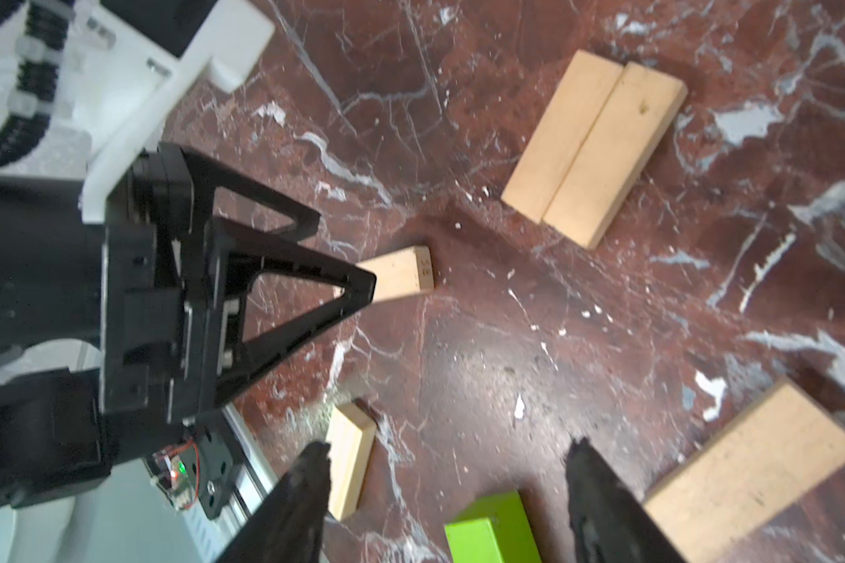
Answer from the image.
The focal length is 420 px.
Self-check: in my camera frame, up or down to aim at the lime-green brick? down
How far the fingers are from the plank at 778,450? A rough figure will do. approx. 13cm
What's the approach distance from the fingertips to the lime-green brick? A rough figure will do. approx. 5cm
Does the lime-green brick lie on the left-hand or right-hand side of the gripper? right
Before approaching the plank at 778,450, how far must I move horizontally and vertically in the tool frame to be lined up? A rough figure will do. 12cm to the right, 4cm down
